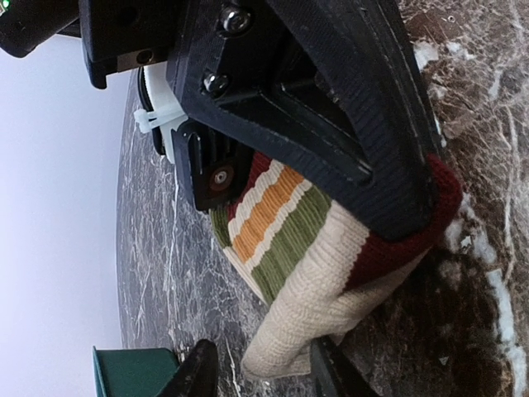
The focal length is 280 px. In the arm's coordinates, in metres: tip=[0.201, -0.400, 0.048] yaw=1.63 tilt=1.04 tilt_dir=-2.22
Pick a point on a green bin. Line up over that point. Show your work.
Green bin: pixel (135, 372)
Going straight down, the gripper lands at: (264, 349)
Gap right in the picture ≈ -0.182 m
Gap up in the picture ≈ -0.081 m
Picture right, in the arm's axes = (cos(yaw), sin(yaw)) = (cos(1.63), sin(1.63)) = (-0.059, 0.998)
Picture up, in the arm's axes = (-sin(yaw), cos(yaw)) = (-0.998, -0.059)
Move = gap right · picture right + gap up · picture up = -0.182 · (-0.059, 0.998) + (-0.081) · (-0.998, -0.059) = (0.092, -0.177) m
Goal = tip + move = (0.201, -0.400) + (0.092, -0.177) = (0.293, -0.577) m
Distance to move = √(0.092² + (-0.177)²) = 0.199 m
Lined up before the move (within 0.02 m)? 0.199 ≥ 0.02, so no
